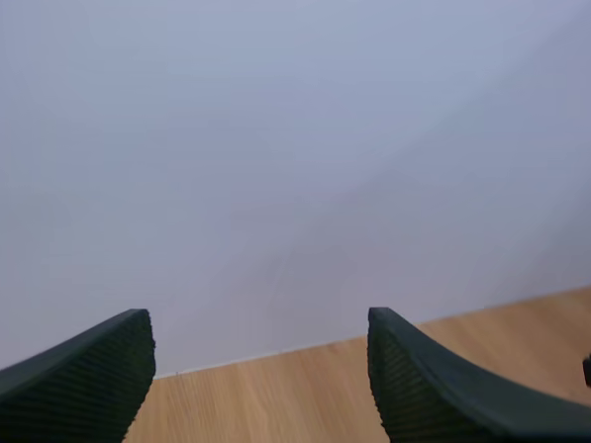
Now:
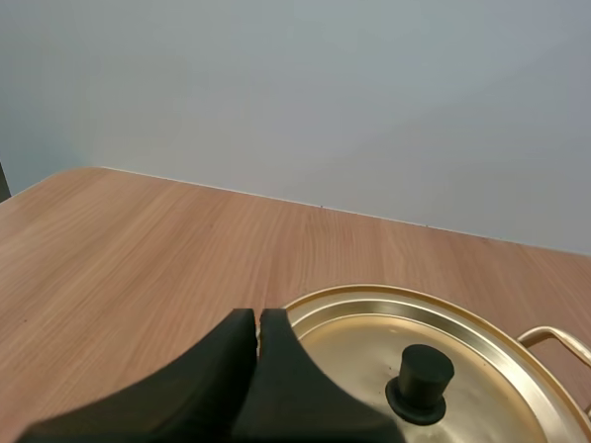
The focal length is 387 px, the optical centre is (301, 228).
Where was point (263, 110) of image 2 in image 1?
[81, 324]
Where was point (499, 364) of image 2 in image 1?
out of view
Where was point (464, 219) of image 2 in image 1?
[310, 337]
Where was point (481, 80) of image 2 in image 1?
[286, 242]
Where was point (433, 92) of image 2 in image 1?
[247, 262]
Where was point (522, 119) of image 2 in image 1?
[329, 257]
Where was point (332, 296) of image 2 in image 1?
out of view
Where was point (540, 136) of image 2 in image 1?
[348, 264]
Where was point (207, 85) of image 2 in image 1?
[3, 324]
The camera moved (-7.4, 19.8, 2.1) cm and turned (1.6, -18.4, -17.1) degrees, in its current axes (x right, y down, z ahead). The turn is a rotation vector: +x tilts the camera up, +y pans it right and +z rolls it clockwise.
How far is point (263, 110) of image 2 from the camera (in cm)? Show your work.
In image 1: (81, 324)
Lens distortion: small
With the camera's turn undone = (81, 324) rotated by (-1.6, 18.4, 17.1) degrees = (205, 279)
Disparity in y = 279 - 110 = 169 px
Pixels from centre = 279 - 228 = 51 px
Depth = (focal length * move down - pixels from centre * move ahead) / disparity = (387 * 19.8 - 51 * 2.1) / 169 = (7662.6 - 107.1) / 169 = 7555.5 / 169 = 44.7 cm
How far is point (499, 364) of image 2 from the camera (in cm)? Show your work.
In image 1: out of view, so can't triangulate
Depth ≈ 21.5 cm
